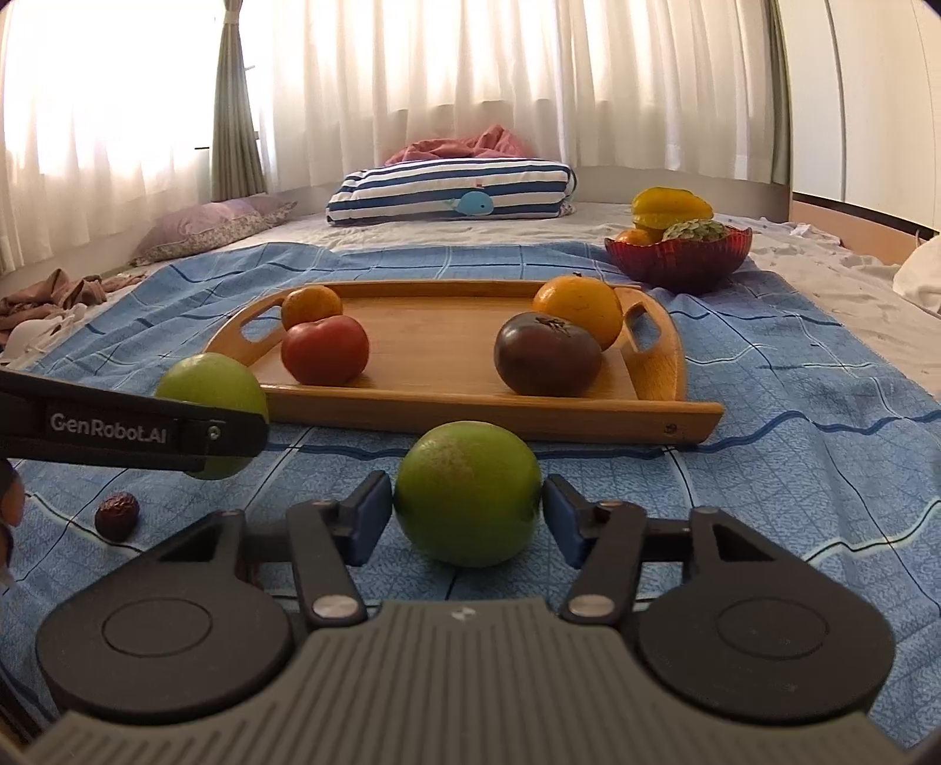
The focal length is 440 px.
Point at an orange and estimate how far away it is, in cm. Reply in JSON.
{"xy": [576, 298], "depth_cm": 29.6}
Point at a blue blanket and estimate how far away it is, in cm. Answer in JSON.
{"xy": [824, 447], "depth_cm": 19.1}
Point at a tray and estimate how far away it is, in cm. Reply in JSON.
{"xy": [429, 373], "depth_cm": 31.1}
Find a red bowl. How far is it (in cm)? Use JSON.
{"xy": [674, 264], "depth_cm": 49.2}
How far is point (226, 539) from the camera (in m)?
0.071
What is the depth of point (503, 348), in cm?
25.9
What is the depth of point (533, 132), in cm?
151.3
